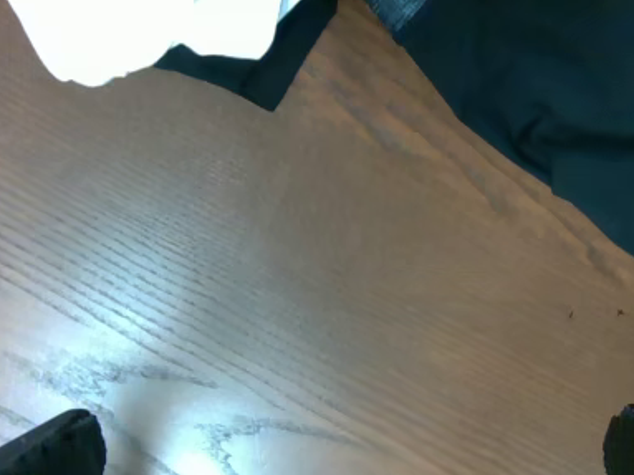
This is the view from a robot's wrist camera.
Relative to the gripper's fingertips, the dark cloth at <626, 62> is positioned 17.1 cm to the right, 2.7 cm up and 28.7 cm forward.
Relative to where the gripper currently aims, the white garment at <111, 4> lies 11.5 cm to the left and 6.4 cm up.
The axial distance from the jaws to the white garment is 20.2 cm.
